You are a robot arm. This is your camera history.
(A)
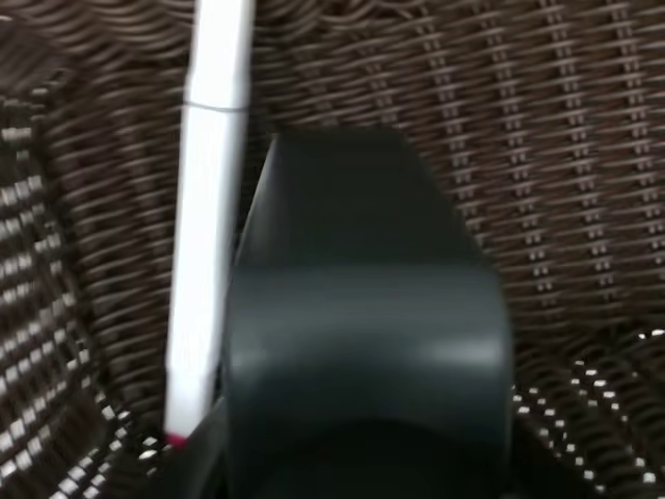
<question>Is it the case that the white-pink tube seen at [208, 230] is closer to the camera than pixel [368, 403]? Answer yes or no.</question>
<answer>no</answer>
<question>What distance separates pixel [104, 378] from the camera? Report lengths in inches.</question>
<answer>Roughly 9.3 inches.</answer>
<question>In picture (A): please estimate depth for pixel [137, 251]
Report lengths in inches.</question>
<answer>Pixel [137, 251] sits about 9.1 inches away.</answer>
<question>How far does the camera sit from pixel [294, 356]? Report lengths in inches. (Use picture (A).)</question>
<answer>Roughly 2.9 inches from the viewpoint.</answer>
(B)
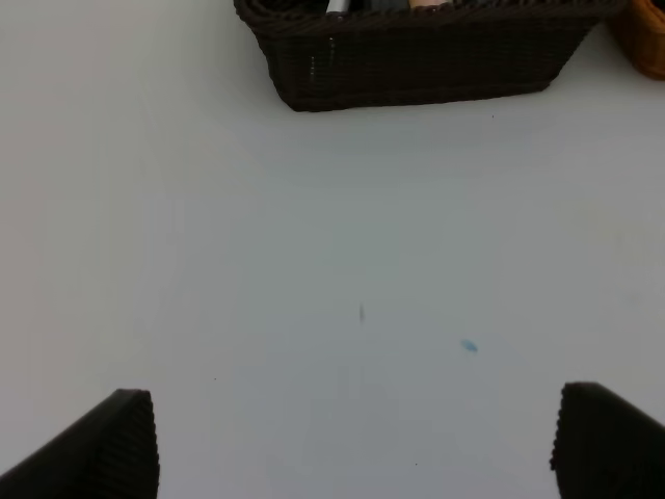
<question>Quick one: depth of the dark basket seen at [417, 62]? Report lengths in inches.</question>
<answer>Maybe 19.5 inches.</answer>
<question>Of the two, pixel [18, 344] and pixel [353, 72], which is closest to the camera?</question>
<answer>Closer: pixel [18, 344]</answer>
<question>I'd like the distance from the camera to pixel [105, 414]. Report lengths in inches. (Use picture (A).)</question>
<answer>Somewhere near 9.0 inches.</answer>
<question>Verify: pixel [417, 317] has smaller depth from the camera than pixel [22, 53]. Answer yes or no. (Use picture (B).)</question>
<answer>yes</answer>
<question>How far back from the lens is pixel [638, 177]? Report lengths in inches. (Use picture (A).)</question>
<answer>It's 9.0 inches away.</answer>
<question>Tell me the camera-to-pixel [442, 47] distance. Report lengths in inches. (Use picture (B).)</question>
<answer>19.0 inches or so.</answer>
